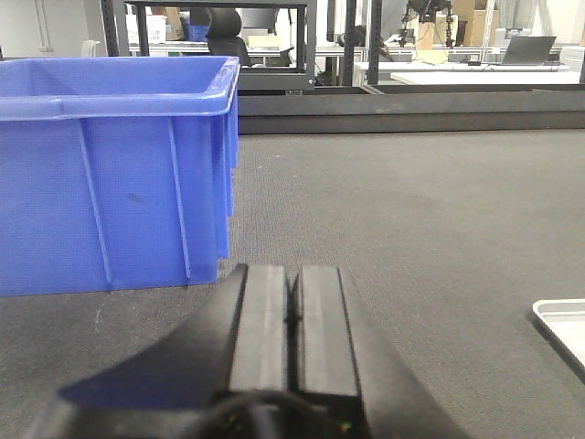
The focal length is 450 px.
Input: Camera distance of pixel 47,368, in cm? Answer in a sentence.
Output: Pixel 47,368 lies at roughly 30.5 centimetres from the camera.
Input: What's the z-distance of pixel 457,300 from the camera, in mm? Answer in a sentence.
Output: The estimated depth of pixel 457,300 from the camera is 383 millimetres.
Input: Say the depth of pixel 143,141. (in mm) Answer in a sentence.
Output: From where the picture was taken, pixel 143,141 is about 342 millimetres away.
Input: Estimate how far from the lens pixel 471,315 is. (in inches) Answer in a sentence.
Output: In this image, the depth of pixel 471,315 is roughly 14.3 inches.
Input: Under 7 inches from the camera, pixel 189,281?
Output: no
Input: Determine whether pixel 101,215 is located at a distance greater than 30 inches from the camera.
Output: no
